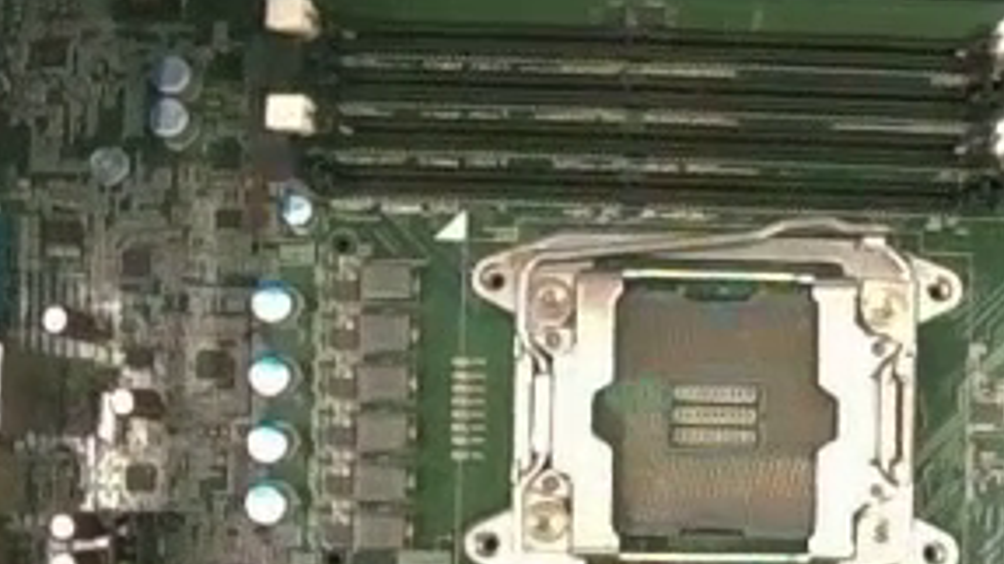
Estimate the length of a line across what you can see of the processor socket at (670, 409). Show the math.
True size ≈ 8.3 cm
Endpoints: (515, 409), (911, 409)
Size in pixels = 911 - 515 = 396 px
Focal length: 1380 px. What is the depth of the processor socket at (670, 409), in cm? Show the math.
Distance = focal length × true size / size in pixels = 1380 × 8.3 / 396 = 28.9 cm
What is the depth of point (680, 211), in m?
0.294
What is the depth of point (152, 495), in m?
0.292
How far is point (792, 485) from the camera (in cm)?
29.1
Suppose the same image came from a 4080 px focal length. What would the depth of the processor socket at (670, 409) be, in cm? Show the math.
Distance = focal length × true size / size in pixels = 4080 × 8.3 / 396 = 85.5 cm
